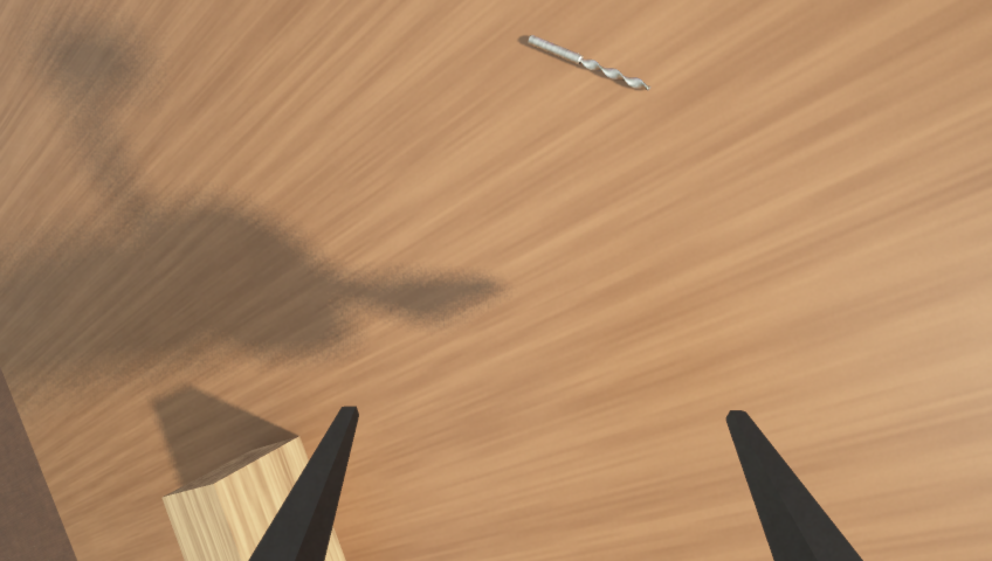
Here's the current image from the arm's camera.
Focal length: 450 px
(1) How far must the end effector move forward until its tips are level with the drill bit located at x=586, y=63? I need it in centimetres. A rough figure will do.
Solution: About 12 cm.
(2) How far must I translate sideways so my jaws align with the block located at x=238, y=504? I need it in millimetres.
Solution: Around 149 mm left.
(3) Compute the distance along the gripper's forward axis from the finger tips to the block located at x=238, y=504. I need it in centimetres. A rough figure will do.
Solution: 3 cm.
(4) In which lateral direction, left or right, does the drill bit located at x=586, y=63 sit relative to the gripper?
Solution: Right.
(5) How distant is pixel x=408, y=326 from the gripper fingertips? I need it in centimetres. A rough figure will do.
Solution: My estimate: 13 cm.
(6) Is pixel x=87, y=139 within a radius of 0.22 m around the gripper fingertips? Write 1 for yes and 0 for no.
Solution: 0
